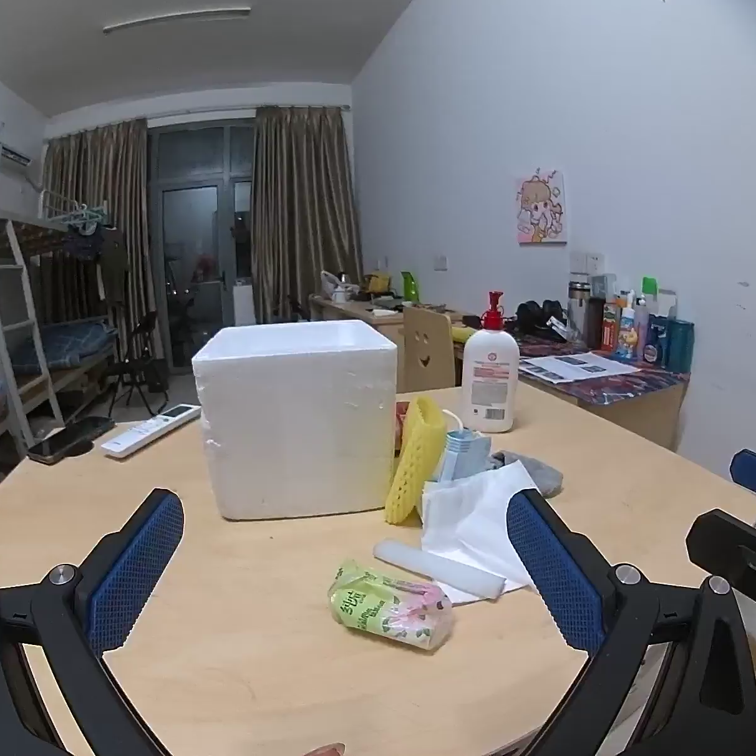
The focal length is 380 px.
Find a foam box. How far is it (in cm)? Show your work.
Position in the image: (298, 399)
Opposite edges: (201, 425), (394, 413)
Size in pixels = sqrt((394 - 201)^2 + (425 - 413)^2) = 193 px
Actual size: about 16.6 cm
Depth = focal length * actual size / size in pixels = 380 * 16.6 / 193 = 32.7 cm
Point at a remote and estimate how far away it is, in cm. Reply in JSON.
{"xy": [149, 430], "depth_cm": 50.8}
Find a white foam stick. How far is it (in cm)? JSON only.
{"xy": [471, 579], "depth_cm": 24.5}
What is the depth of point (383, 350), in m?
0.314
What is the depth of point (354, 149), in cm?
341.5
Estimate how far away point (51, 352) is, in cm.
243.7
